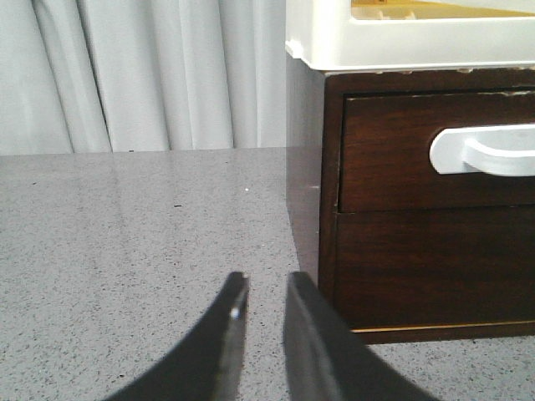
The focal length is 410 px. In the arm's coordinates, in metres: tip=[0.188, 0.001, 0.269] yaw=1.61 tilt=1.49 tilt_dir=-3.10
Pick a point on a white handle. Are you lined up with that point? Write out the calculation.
White handle: pixel (485, 150)
Going straight down, the gripper lands: below the image
Gap right in the image ~ 0.132 m
Gap up in the image ~ 0.138 m
Image right, in the arm's axes = (cos(yaw), sin(yaw)) = (cos(1.61), sin(1.61)) = (-0.039, 0.999)
Image up, in the arm's axes = (-sin(yaw), cos(yaw)) = (-0.999, -0.039)
Move = gap right * image right + gap up * image up = 0.132 * (-0.039, 0.999) + 0.138 * (-0.999, -0.039) = (-0.143, 0.126) m
Goal = tip + move = (0.188, 0.001) + (-0.143, 0.126) = (0.045, 0.127) m
Length of the move = sqrt((-0.143)**2 + 0.126**2) = 0.191 m
Lined up (within 0.02 m)? 0.191 >= 0.02, so no
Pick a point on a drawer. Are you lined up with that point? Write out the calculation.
Drawer: pixel (435, 267)
Going straight down, the gripper lands: below the image
Gap right in the image ~ 0.120 m
Gap up in the image ~ 0.152 m
Image right, in the arm's axes = (cos(yaw), sin(yaw)) = (cos(1.61), sin(1.61)) = (-0.039, 0.999)
Image up, in the arm's axes = (-sin(yaw), cos(yaw)) = (-0.999, -0.039)
Move = gap right * image right + gap up * image up = 0.120 * (-0.039, 0.999) + 0.152 * (-0.999, -0.039) = (-0.157, 0.114) m
Goal = tip + move = (0.188, 0.001) + (-0.157, 0.114) = (0.031, 0.115) m
Length of the move = sqrt((-0.157)**2 + 0.114**2) = 0.194 m
Lined up (within 0.02 m)? 0.194 >= 0.02, so no
